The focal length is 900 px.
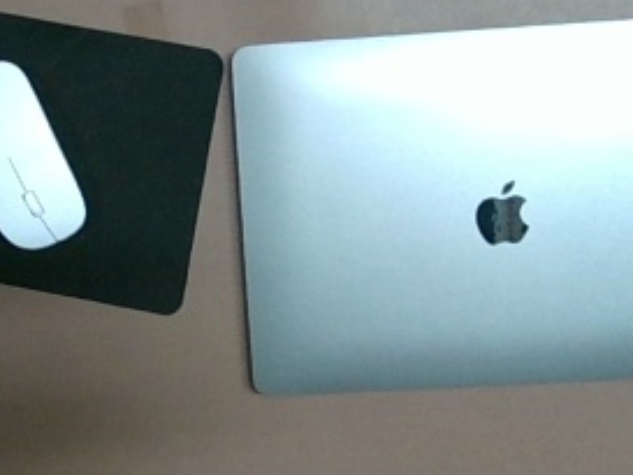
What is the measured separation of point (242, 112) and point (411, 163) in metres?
0.103

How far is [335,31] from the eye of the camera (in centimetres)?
52.8

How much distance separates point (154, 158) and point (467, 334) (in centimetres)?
21.6

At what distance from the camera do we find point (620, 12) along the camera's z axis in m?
0.535

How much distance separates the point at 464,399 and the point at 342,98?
0.199m

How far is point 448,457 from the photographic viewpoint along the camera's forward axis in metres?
0.568

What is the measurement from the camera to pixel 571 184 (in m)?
0.543

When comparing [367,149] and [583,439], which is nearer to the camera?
[367,149]

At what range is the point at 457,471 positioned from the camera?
0.569 metres

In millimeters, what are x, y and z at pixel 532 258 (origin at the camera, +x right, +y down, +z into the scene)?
(126, 13, 548)

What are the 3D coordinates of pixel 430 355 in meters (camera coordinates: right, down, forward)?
(0.068, 0.072, 0.553)

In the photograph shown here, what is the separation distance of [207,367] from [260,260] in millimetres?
76

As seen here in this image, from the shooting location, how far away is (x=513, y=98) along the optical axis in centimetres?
53.5

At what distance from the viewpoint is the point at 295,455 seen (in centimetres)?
56.3

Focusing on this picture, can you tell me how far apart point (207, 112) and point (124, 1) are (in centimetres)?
8.0

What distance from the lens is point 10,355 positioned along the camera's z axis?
0.545m

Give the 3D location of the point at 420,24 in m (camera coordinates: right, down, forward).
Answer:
(0.058, -0.122, 0.530)

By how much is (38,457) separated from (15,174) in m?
0.184

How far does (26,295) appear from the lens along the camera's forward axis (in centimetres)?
54.0
